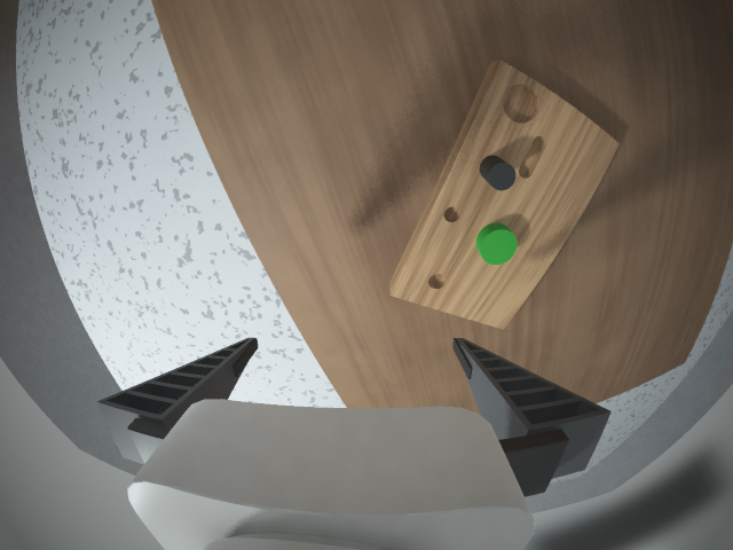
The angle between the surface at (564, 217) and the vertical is 90 deg.
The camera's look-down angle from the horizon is 57 deg.
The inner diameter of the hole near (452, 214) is 1 cm.
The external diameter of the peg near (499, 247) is 2 cm.
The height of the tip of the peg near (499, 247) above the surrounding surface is 1 cm.
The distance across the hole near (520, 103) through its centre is 2 cm.
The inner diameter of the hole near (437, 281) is 1 cm.
